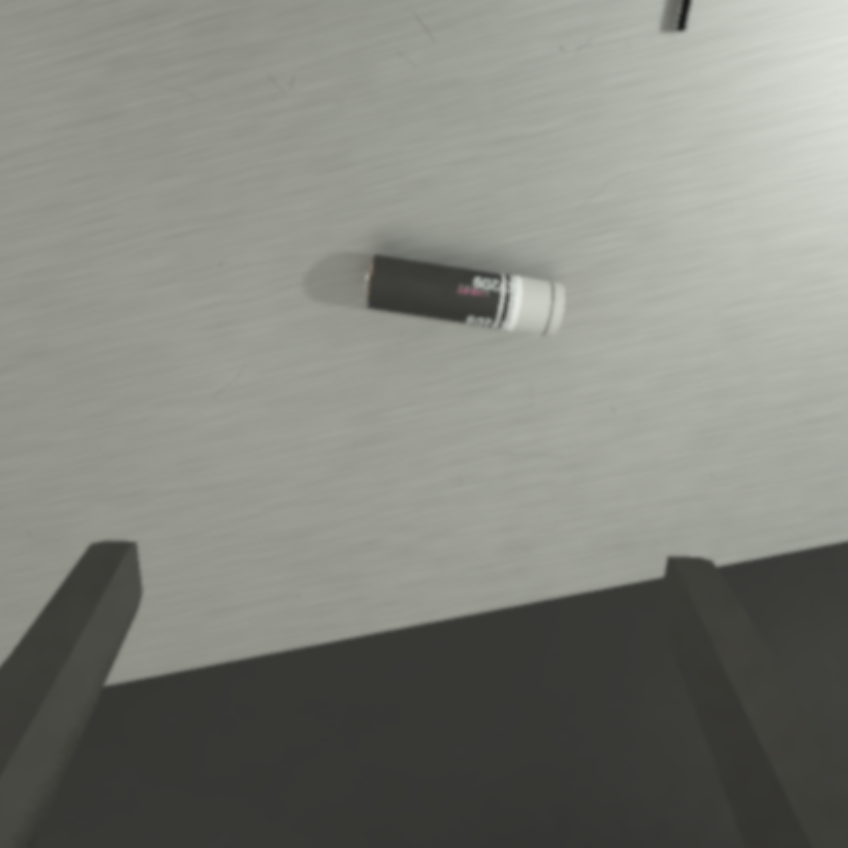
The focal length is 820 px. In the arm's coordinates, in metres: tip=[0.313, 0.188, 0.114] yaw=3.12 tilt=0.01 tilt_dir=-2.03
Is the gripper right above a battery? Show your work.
Battery: pixel (464, 295)
Where the gripper would land: (408, 270)
Offset right in the picture ≈ 0.014 m
Offset up in the picture ≈ -0.006 m
Picture right, in the arm's axes = (cos(yaw), sin(yaw)) = (cos(3.12), sin(3.12)) = (-1.000, 0.022)
Picture up, in the arm's axes = (-sin(yaw), cos(yaw)) = (-0.022, -1.000)
Move = offset right × picture right + offset up × picture up = 0.014 × (-1.000, 0.022) + (-0.006) × (-0.022, -1.000) = (-0.014, 0.006) m
Target = tip + move = (0.313, 0.188) + (-0.014, 0.006) = (0.299, 0.194) m
Length of the move = √((-0.014)² + 0.006²) = 0.015 m
Lined up (within 0.02 m)? 0.015 < 0.02, so yes
